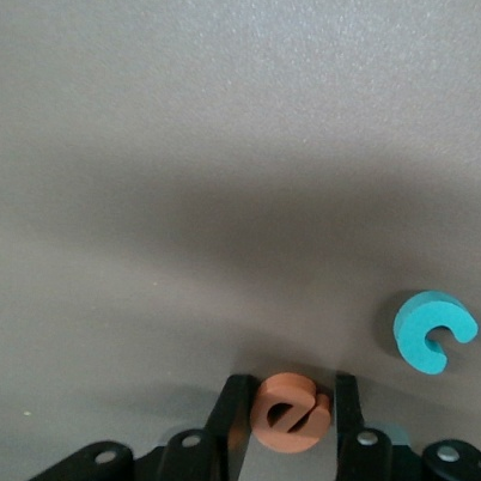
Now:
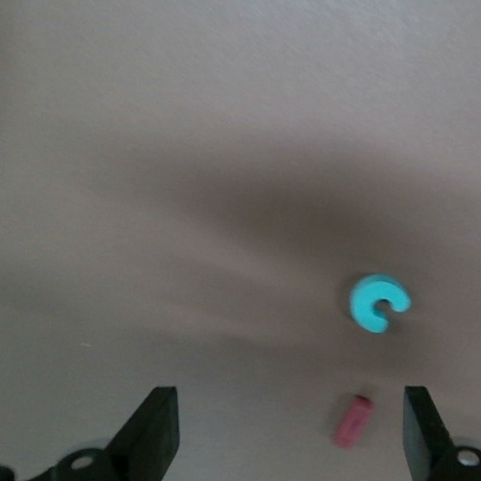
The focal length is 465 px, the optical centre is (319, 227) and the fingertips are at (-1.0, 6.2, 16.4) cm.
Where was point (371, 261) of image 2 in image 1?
[421, 275]
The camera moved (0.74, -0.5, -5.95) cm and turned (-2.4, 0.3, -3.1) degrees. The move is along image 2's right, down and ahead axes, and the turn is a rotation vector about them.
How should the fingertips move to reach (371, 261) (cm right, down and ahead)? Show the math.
In image 1: (421, 275)
Lens distortion: small
With the camera's turn undone = (421, 275) rotated by (2.4, -0.3, 3.1) degrees = (416, 261)
Parallax in x = 416 - 371 = 45 px
Pixels from centre = 416 - 319 = 97 px
Depth = (focal length × move right - pixels from centre × move ahead) / parallax = (465 × 0.74 - 97 × (-5.95)) / 45 = (344.1 - (-577.15)) / 45 = 921.25 / 45 = 20.5 cm
Right of the camera = (x - centre x) × depth / focal length = (371 - 319) × 20.5 / 465 = 2.3 cm
Down from the camera = (y - centre y) × depth / focal length = (261 - 227) × 20.5 / 465 = 1.5 cm
Offset = (right, down, depth) - fingertips = (2.3, 1.5, 20.5) - (-1.0, 6.2, 16.4) = (3.3, -4.7, 4.1) cm
Between the fingers? no
